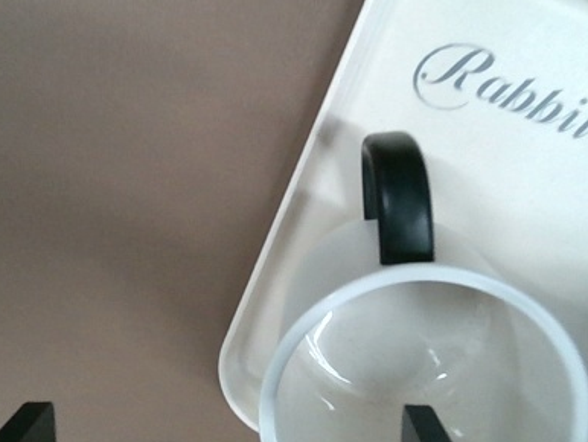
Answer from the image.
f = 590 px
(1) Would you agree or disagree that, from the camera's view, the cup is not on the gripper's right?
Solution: Disagree.
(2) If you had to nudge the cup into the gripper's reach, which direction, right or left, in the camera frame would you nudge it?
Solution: Left.
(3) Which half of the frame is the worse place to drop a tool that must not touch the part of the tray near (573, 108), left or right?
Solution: Right.
